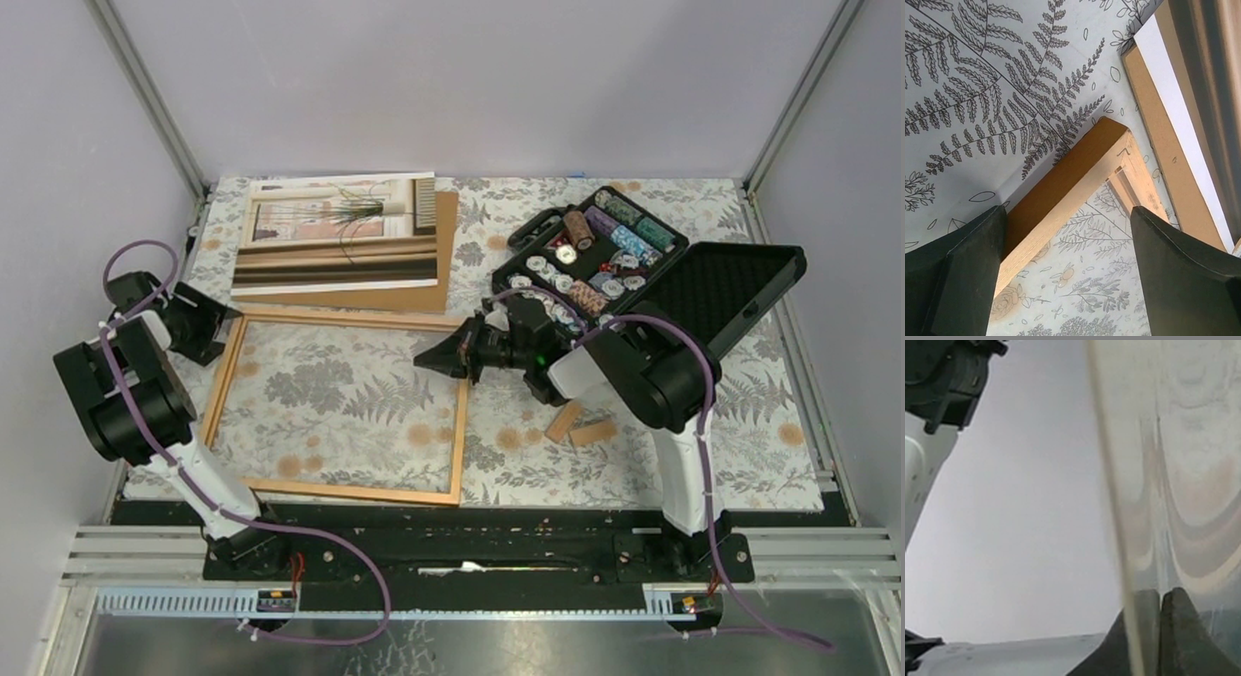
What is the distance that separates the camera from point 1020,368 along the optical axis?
665 millimetres

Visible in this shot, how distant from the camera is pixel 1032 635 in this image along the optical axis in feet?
2.822

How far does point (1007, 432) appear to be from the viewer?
0.704 metres

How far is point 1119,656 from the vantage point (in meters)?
0.099

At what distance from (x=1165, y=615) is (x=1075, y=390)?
1.891 ft

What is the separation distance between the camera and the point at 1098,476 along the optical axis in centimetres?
73.3

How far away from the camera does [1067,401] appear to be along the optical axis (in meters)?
0.683

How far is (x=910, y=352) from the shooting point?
0.458 metres

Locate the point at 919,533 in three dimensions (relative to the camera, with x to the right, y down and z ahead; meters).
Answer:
(-0.169, 0.029, 0.776)

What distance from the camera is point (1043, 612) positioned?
84.1 cm

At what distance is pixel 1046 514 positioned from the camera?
2.493 ft

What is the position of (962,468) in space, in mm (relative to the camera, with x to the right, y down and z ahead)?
(-115, -41, 729)

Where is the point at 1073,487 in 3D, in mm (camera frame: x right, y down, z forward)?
(4, -23, 741)
